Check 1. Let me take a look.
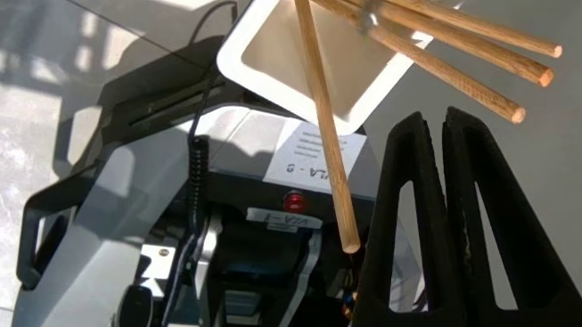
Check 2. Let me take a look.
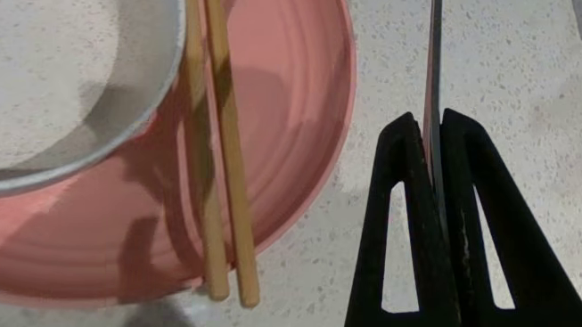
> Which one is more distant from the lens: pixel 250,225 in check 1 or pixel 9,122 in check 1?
Pixel 9,122 in check 1 is the farther one.
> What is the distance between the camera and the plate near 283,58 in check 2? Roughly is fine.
The plate near 283,58 in check 2 sits about 0.26m away.
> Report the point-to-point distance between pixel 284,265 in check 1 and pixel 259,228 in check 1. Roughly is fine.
~0.09m
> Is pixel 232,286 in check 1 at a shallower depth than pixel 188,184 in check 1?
nope
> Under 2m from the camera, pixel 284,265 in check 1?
yep
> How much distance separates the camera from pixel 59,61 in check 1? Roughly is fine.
Somewhere near 0.88m.
